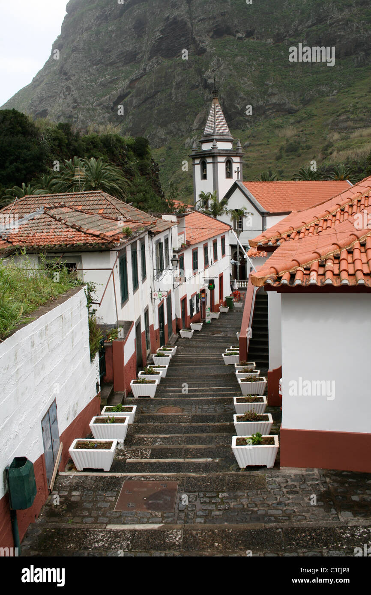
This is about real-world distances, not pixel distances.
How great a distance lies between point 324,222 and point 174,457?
5914 mm

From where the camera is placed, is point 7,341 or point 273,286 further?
point 273,286

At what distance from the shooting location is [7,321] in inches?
240

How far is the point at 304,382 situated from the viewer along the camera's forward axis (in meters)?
7.75

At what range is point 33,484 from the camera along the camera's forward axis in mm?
6008

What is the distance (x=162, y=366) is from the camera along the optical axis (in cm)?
1608

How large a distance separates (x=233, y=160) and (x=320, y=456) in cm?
4757

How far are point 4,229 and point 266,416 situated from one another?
9226 millimetres

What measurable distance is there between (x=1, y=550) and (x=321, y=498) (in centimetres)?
425

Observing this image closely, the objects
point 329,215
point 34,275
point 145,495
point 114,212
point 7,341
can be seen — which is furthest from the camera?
point 114,212

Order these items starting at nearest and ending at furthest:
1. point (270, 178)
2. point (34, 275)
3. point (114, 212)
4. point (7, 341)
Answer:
point (7, 341), point (34, 275), point (114, 212), point (270, 178)

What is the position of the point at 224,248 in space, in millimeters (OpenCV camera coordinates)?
(2962, -3715, 38406)

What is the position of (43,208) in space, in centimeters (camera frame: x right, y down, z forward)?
(-446, -280, 1584)

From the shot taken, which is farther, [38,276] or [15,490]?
[38,276]

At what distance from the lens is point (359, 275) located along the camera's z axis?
7039mm

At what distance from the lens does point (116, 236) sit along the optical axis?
13.0 meters

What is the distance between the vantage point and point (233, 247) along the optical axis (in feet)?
152

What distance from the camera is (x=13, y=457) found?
241 inches

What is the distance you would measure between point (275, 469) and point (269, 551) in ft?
7.02

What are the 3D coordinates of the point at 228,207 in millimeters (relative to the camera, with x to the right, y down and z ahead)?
(4063, -8387, 46969)

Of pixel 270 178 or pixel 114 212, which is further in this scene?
pixel 270 178

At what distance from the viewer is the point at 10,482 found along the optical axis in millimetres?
5801

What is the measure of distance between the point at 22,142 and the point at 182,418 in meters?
28.6
